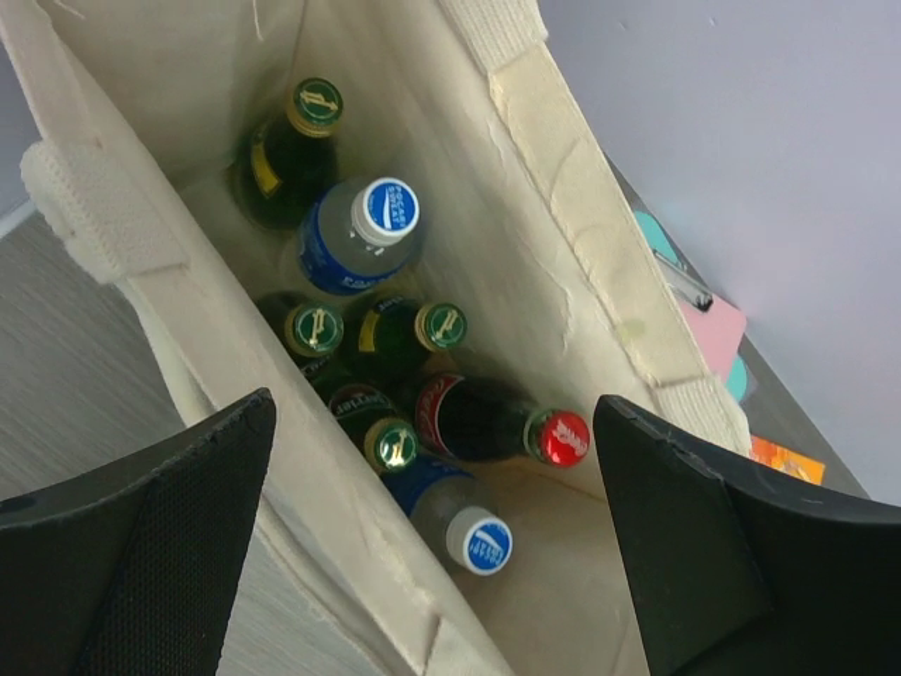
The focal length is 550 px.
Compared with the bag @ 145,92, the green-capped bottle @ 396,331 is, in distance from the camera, farther.
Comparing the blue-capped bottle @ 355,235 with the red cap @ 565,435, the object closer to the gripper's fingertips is the red cap.
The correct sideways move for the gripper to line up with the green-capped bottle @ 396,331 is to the left.
